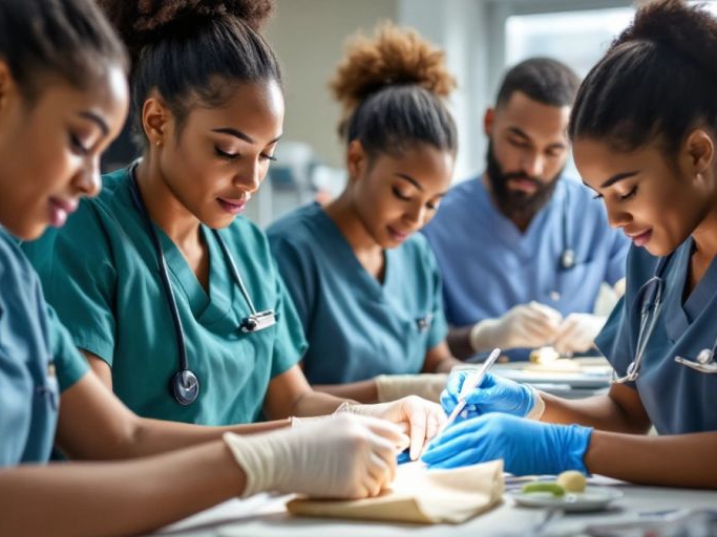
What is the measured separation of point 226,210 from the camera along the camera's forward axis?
6.42 ft

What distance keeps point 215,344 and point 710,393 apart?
2.67 feet

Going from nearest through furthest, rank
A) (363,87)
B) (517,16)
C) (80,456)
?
(80,456)
(363,87)
(517,16)

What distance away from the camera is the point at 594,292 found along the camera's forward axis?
3.35 metres

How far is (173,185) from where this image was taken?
6.37 ft

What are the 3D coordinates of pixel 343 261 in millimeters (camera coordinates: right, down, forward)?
(-36, -16, 2649)

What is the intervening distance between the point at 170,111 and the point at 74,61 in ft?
2.35

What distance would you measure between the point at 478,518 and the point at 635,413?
72 cm

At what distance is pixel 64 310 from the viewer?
5.67 ft

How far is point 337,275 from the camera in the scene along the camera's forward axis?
262cm

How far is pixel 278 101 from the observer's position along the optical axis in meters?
1.98

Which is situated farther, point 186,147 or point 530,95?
point 530,95

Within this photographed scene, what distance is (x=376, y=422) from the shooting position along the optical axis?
1469 mm

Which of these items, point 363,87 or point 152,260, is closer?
point 152,260

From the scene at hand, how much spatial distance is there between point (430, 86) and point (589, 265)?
2.60 ft

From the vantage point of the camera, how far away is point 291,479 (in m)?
1.31

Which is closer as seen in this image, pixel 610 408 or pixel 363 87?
pixel 610 408

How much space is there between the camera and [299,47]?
470 cm

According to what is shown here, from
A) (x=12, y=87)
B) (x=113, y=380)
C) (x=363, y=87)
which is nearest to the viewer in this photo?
(x=12, y=87)

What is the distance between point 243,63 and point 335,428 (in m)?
0.82

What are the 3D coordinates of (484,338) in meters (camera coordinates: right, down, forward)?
(0.34, 0.19, 3.03)

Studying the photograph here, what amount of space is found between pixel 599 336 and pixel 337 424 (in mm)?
774

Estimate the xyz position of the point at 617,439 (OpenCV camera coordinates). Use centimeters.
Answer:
(37, 24, 157)
